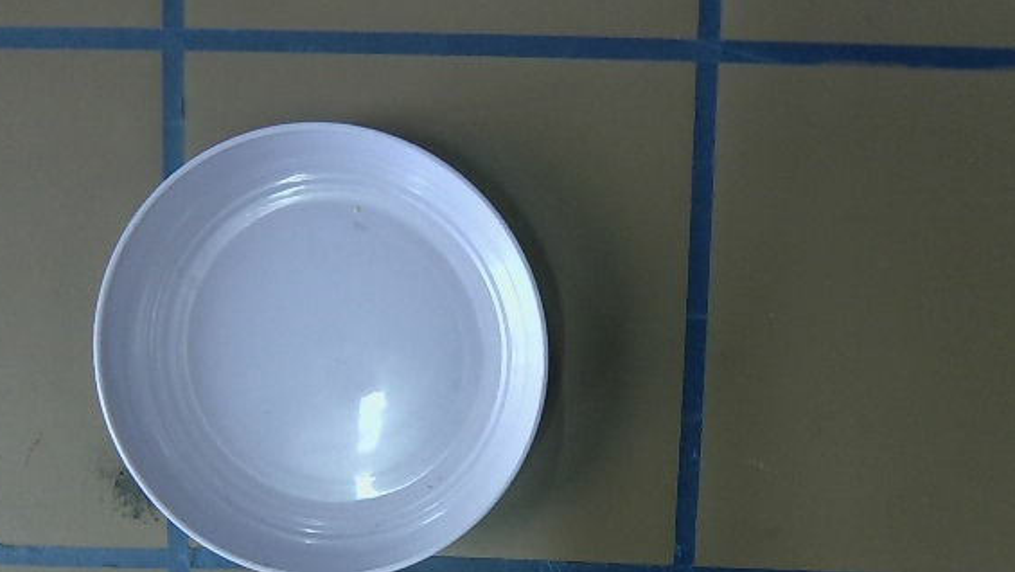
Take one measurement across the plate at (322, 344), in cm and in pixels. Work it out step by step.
Physical size ≈ 20.0 cm
Edge pixels: (94, 351), (547, 351)
Size in pixels = 547 - 94 = 453 px
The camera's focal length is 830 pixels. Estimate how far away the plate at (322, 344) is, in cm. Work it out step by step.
Distance = focal length × physical size / size in pixels = 830 × 20.0 / 453 = 36.6 cm
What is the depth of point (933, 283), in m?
0.38
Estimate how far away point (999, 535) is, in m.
0.39
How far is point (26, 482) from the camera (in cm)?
39.9
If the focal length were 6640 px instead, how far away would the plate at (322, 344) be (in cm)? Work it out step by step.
Distance = focal length × physical size / size in pixels = 6640 × 20.0 / 453 = 293.2 cm
